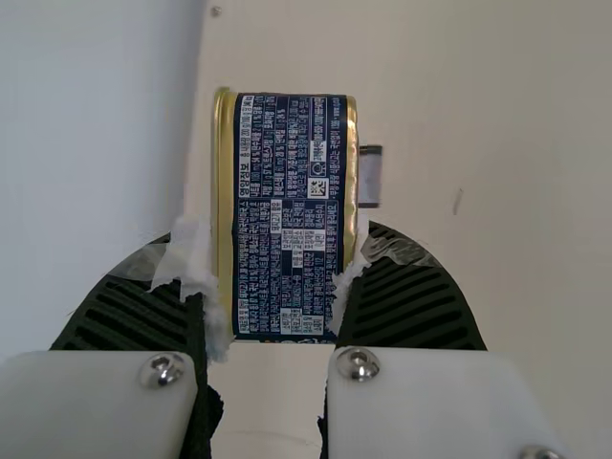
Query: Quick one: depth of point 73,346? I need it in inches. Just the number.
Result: 3.1
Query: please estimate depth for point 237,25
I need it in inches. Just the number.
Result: 18.9
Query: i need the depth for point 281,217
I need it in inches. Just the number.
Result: 4.5
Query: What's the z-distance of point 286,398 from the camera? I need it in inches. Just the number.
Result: 15.5
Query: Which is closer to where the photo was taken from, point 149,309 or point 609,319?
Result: point 149,309
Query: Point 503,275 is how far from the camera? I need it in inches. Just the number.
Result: 12.5
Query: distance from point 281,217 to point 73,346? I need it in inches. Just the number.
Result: 2.4
